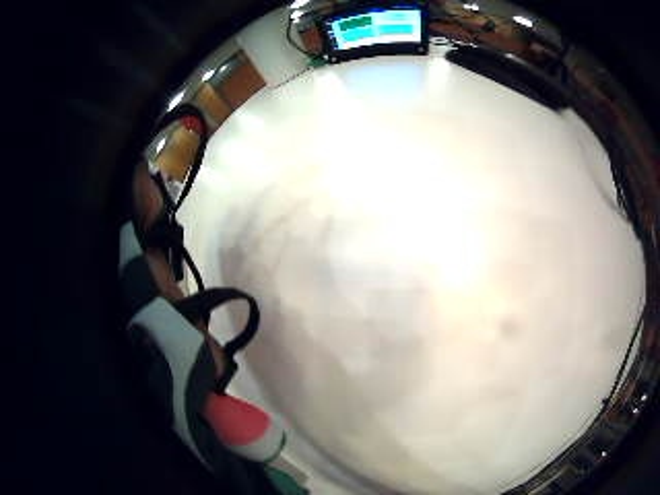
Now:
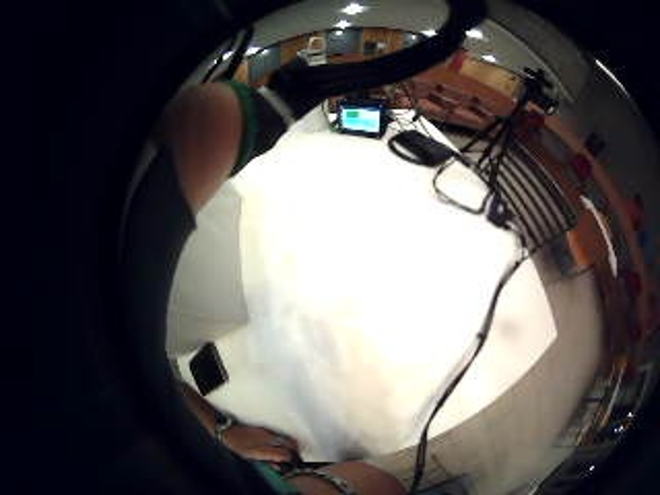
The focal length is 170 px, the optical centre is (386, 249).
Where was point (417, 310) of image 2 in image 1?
out of view
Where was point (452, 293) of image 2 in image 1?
out of view
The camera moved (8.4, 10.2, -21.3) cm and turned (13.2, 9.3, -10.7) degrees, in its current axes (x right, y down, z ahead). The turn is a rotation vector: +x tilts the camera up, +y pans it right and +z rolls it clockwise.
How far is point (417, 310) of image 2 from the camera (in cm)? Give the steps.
Match in image 1: out of view, so can't triangulate
Estimated depth ≈ 22.6 cm
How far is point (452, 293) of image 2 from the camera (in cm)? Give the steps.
Match in image 1: out of view, so can't triangulate
Estimated depth ≈ 24.0 cm
